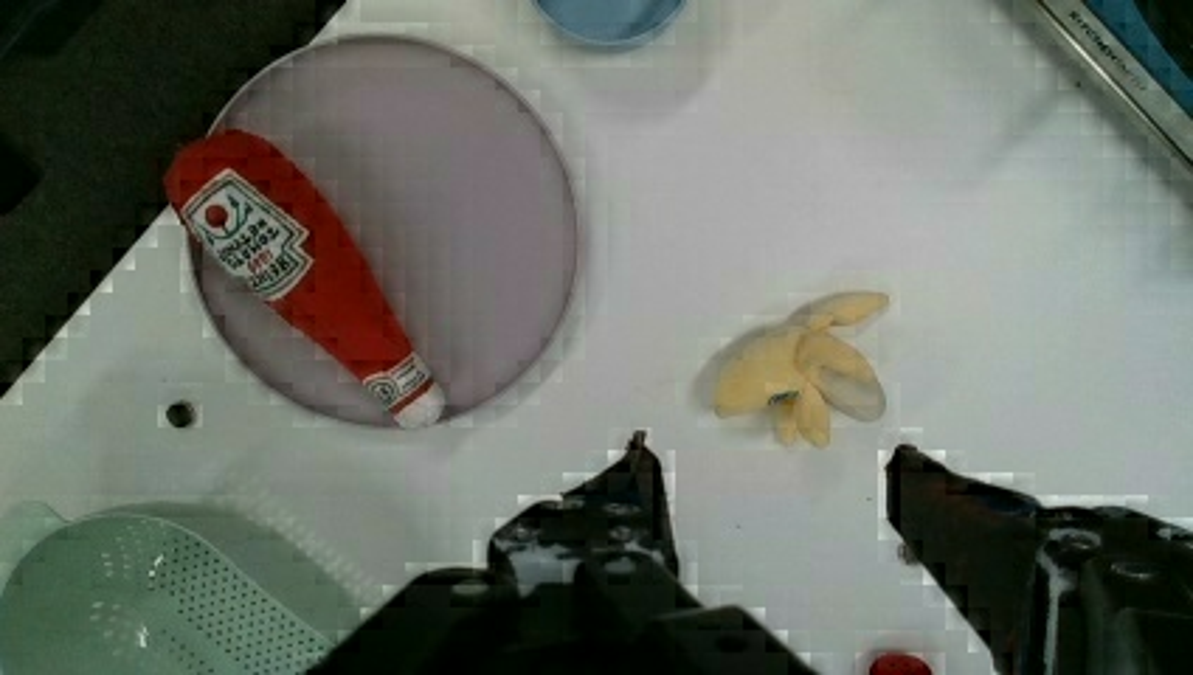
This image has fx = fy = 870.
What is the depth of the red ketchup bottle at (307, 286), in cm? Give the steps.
Actual span ≈ 5.6 cm
Edges: (281, 313), (352, 242)
Apparent span = √((352 − 281)² + (313 − 242)²) = 100 px
Depth = focal length × actual span / apparent span = 870 × 5.6 / 100 = 48.7 cm
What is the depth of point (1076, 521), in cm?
13.1
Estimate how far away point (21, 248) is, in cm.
127.9
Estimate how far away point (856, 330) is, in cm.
55.0
